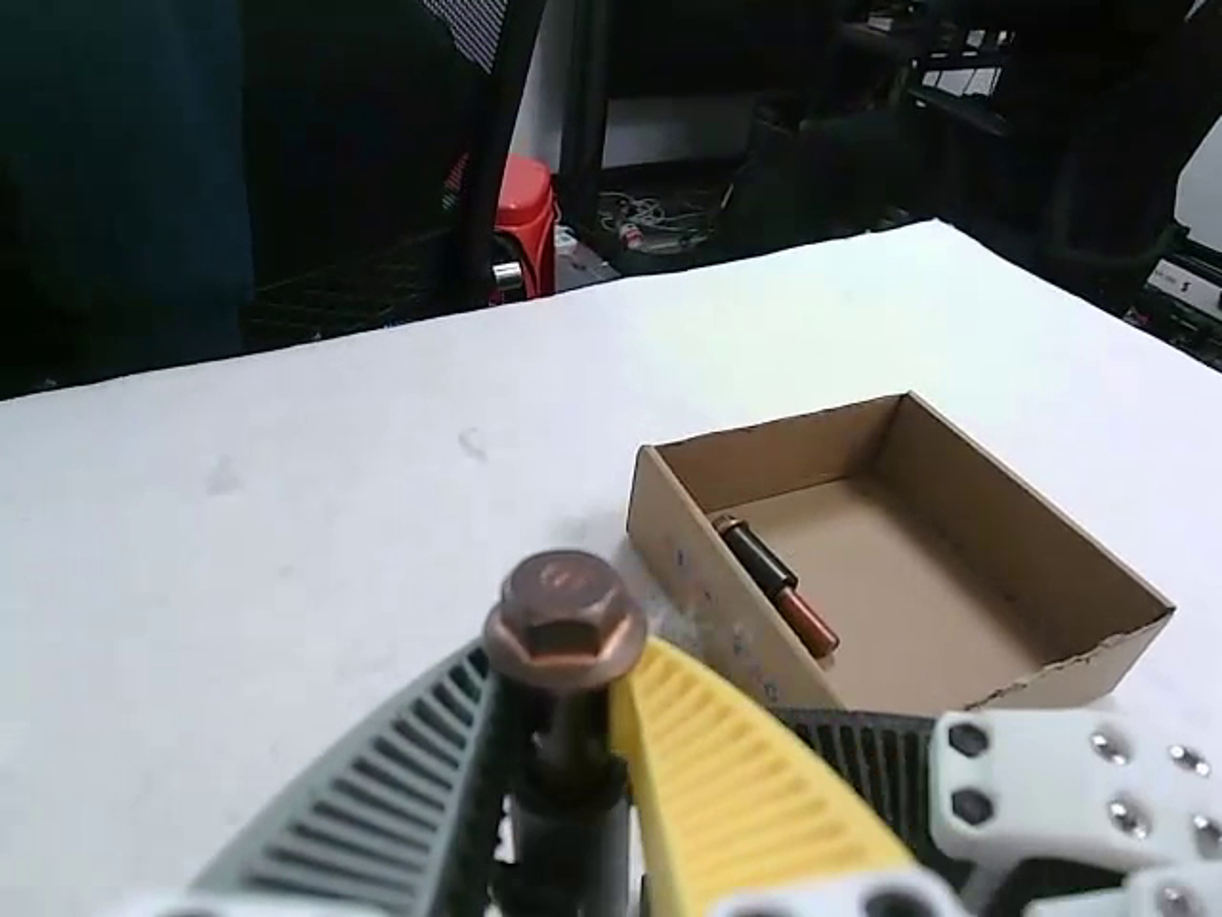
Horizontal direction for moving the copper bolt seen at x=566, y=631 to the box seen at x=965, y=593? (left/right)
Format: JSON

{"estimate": "right"}

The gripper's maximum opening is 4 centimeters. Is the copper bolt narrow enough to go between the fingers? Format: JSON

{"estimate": true}

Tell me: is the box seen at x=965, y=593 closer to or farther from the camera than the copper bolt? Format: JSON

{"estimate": "farther"}

